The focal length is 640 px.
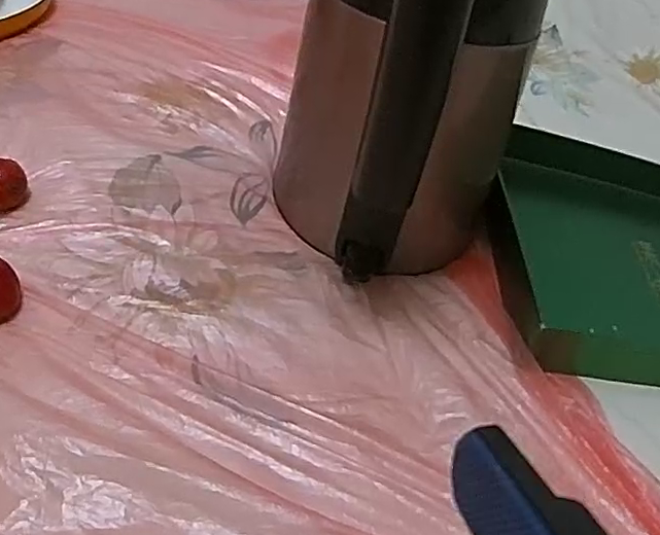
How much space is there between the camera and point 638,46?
2.389 feet

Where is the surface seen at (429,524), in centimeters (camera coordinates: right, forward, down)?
(4.5, 24.5, 10.5)

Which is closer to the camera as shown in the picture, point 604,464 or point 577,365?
point 604,464

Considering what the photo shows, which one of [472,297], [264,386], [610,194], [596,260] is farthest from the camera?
[610,194]

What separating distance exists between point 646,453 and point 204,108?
14.86 inches

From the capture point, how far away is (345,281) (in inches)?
14.50

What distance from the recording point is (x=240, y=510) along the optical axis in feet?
0.765

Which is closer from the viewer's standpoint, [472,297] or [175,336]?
[175,336]

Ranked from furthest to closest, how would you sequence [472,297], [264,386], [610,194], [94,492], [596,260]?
1. [610,194]
2. [596,260]
3. [472,297]
4. [264,386]
5. [94,492]

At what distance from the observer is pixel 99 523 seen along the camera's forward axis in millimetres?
214

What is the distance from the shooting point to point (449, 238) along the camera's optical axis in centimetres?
39.0

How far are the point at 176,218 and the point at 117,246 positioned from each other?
4.4 cm

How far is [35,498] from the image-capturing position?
21.3 cm

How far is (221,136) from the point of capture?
0.440m

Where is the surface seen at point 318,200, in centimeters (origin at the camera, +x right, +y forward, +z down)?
(-0.6, 37.8, -4.0)

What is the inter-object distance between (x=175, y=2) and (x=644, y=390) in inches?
19.94

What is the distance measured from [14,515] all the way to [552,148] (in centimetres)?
46.0

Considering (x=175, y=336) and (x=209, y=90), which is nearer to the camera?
(x=175, y=336)

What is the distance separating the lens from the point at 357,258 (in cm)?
37.7

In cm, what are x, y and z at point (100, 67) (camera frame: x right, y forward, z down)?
(-18.0, 46.6, -16.2)

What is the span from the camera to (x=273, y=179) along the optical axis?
1.381ft

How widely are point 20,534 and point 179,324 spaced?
132 mm

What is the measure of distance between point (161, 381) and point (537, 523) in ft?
0.715
